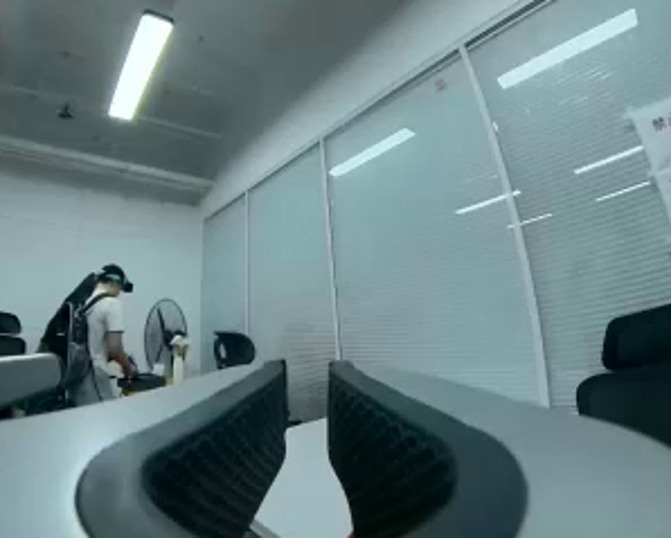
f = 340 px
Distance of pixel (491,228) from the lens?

1.6m

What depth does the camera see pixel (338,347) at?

2.3m

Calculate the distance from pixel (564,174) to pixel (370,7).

2.0m

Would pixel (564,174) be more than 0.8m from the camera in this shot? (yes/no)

yes

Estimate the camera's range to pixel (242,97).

3.8m

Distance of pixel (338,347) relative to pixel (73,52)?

4.2m

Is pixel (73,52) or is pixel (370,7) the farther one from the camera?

pixel (73,52)

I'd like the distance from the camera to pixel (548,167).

1.4m

